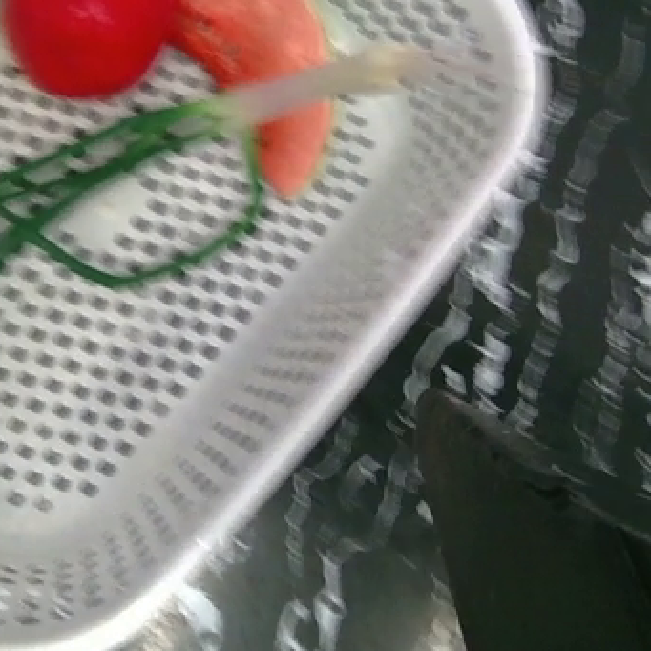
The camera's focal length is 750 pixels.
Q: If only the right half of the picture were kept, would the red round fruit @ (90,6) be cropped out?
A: Yes.
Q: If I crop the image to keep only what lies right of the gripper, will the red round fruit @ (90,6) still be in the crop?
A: No.
